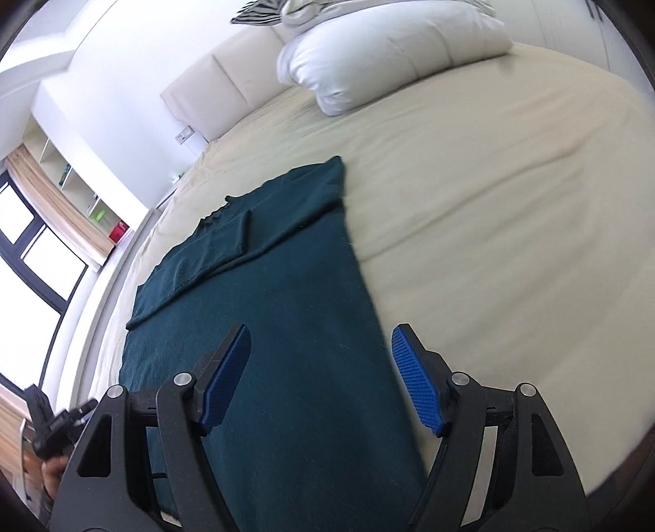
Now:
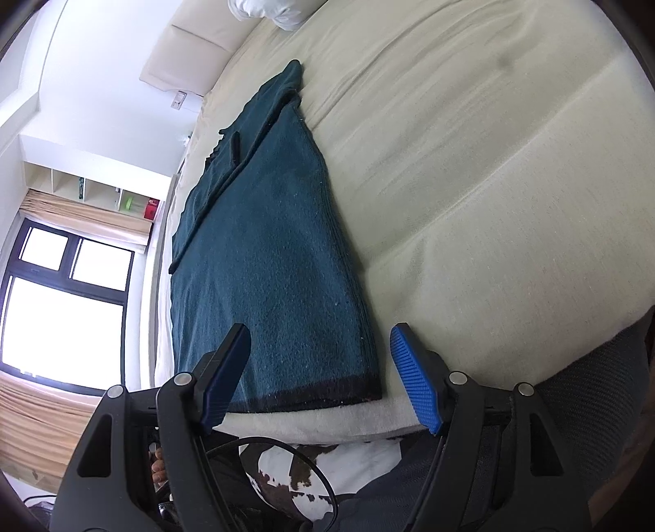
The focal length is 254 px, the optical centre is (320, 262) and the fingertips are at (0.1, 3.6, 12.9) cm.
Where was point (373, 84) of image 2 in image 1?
[449, 242]
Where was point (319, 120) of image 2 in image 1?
[373, 253]
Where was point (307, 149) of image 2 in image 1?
[355, 287]
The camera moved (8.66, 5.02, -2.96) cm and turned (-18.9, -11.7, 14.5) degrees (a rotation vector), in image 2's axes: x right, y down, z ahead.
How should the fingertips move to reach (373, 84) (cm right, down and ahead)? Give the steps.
Match in image 1: (449, 242)
Lens distortion: large, but it mostly cancels out here
Without the rotation = (449, 242) rotated by (18.9, 11.7, -14.5) degrees = (520, 92)
Shift in x = 520 − 373 = 147 px
Pixels from centre = 520 − 320 = 200 px
Depth = (focal length × move right − pixels from centre × move ahead) / shift = (254 × 8.66 − 200 × (-2.96)) / 147 = (2199.64 − (-592)) / 147 = 2791.64 / 147 = 19.0 cm
Right of the camera ≈ 4.9 cm
Down from the camera ≈ -16.6 cm
From the fingertips = (right, down, depth) − fingertips = (4.9, -16.6, 19.0) − (0.1, 3.6, 12.9) = (4.8, -20.2, 6.1) cm
Between the fingers? no
